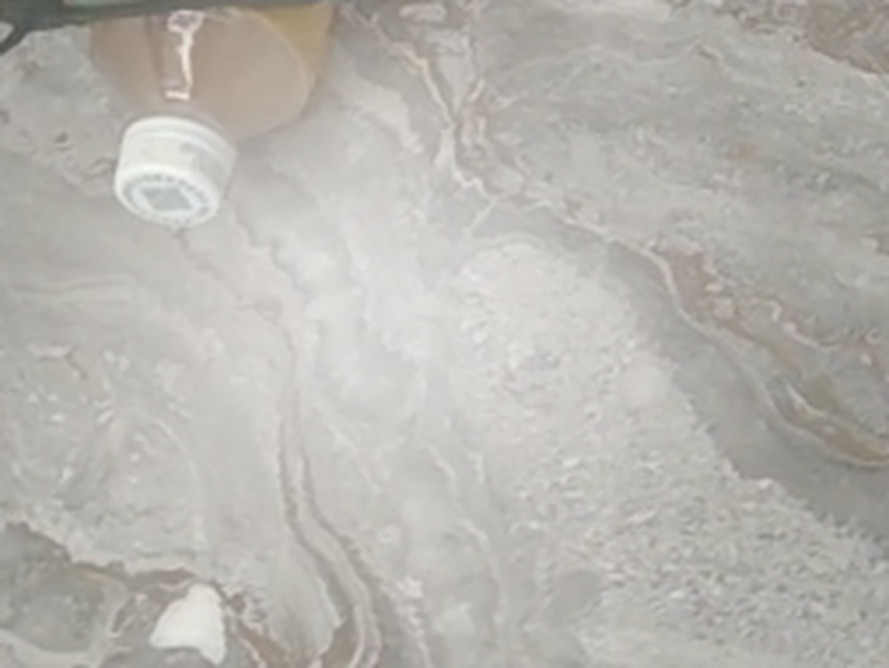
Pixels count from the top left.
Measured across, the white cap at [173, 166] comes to 32 millimeters.
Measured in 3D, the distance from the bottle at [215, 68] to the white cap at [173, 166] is 32 millimeters.
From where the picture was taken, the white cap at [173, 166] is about 382 millimeters away.
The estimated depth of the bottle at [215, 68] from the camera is 394 millimeters.
